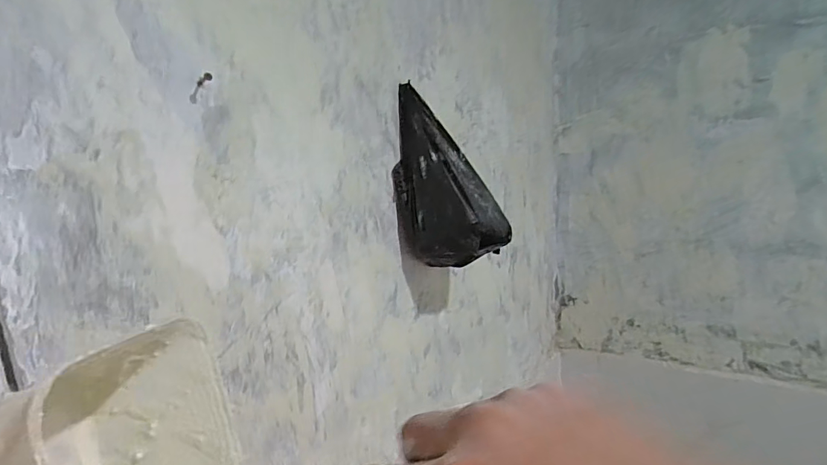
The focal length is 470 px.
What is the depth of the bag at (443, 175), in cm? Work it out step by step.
Edge pixels: (398, 85), (505, 246)
Physical span ≈ 23.9 cm
Apparent span = √((505 − 398)² + (246 − 85)²) = 193 px
Distance = focal length × physical span ÷ apparent span = 470 × 23.9 ÷ 193 = 58.2 cm
